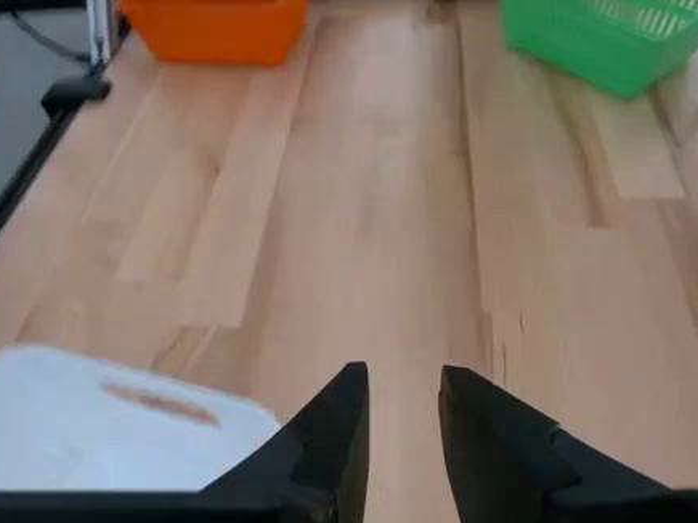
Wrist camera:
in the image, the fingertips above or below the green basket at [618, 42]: below
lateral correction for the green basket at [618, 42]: 17.4 centimeters right
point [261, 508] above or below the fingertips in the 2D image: below
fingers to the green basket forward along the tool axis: 32.1 centimeters
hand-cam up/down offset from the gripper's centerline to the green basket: 9.4 centimeters up
